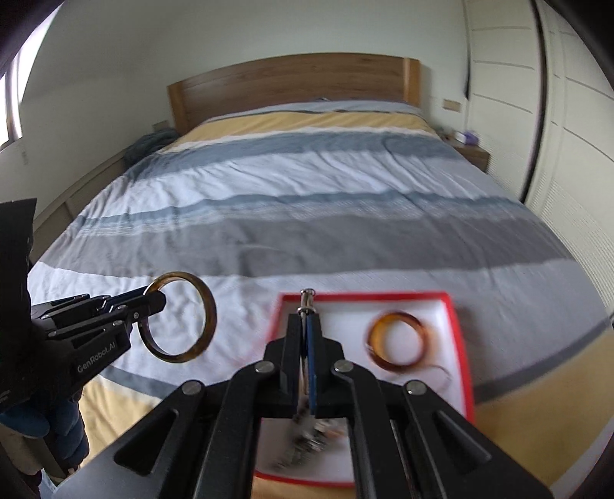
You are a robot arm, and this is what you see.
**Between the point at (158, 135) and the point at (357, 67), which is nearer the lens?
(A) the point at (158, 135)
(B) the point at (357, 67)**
B

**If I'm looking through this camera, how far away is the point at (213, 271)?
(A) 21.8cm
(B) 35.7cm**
B

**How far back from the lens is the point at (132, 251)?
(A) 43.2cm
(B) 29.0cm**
A

